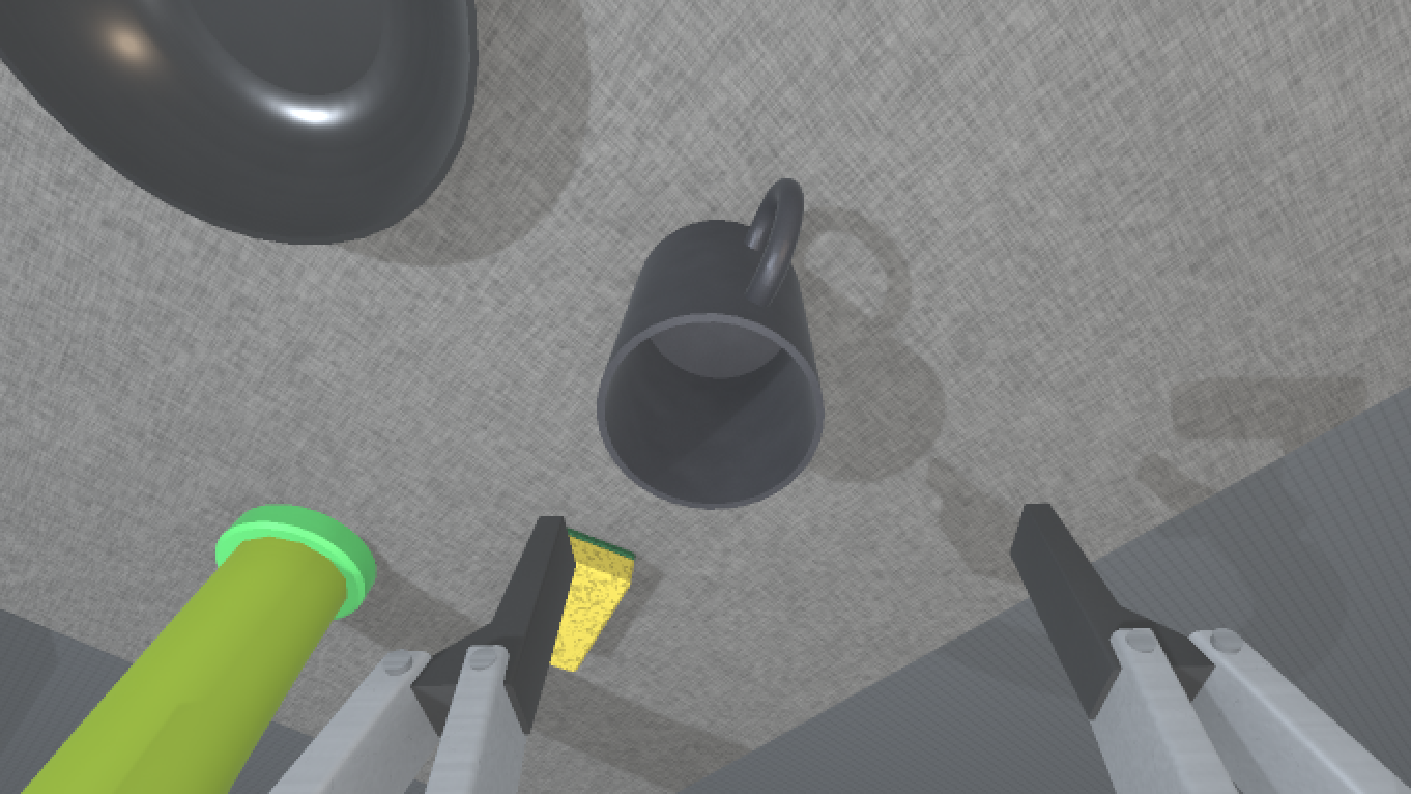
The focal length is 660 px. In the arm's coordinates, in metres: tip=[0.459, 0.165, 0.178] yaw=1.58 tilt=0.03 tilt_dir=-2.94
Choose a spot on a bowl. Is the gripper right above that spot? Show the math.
Bowl: pixel (251, 61)
Where the gripper would land: (765, 253)
Gap right in the image ~ -0.212 m
Gap up in the image ~ 0.084 m
Image right, in the arm's axes = (cos(yaw), sin(yaw)) = (cos(1.58), sin(1.58)) = (-0.009, 1.000)
Image up, in the arm's axes = (-sin(yaw), cos(yaw)) = (-1.000, -0.009)
Move = gap right * image right + gap up * image up = -0.212 * (-0.009, 1.000) + 0.084 * (-1.000, -0.009) = (-0.082, -0.213) m
New position = tip + move = (0.459, 0.165) + (-0.082, -0.213) = (0.377, -0.048) m
Length of the move = sqrt((-0.082)**2 + (-0.213)**2) = 0.228 m
Lined up (within 0.02 m)? 0.228 >= 0.02, so no
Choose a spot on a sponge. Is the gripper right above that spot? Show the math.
Sponge: pixel (591, 596)
Where the gripper would land: (765, 253)
Gap right in the image ~ -0.113 m
Gap up in the image ~ -0.208 m
Image right, in the arm's axes = (cos(yaw), sin(yaw)) = (cos(1.58), sin(1.58)) = (-0.009, 1.000)
Image up, in the arm's axes = (-sin(yaw), cos(yaw)) = (-1.000, -0.009)
Move = gap right * image right + gap up * image up = -0.113 * (-0.009, 1.000) + (-0.208) * (-1.000, -0.009) = (0.209, -0.111) m
New position = tip + move = (0.459, 0.165) + (0.209, -0.111) = (0.668, 0.054) m
Length of the move = sqrt(0.209**2 + (-0.111)**2) = 0.237 m
Lined up (within 0.02 m)? 0.237 >= 0.02, so no
